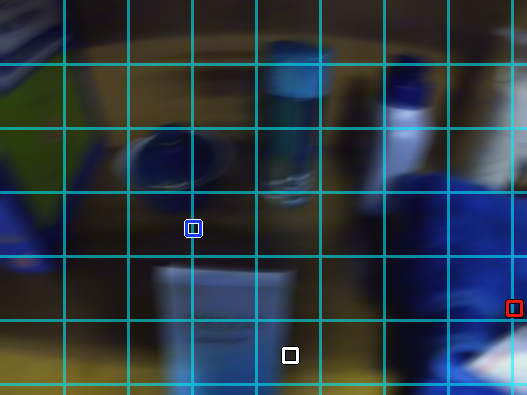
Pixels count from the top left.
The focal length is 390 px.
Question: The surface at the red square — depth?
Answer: roughly 14.4 centimetres

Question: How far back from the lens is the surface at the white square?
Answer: roughly 19.4 centimetres

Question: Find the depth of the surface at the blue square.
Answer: roughly 26.4 centimetres

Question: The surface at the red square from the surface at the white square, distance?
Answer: roughly 12.1 centimetres

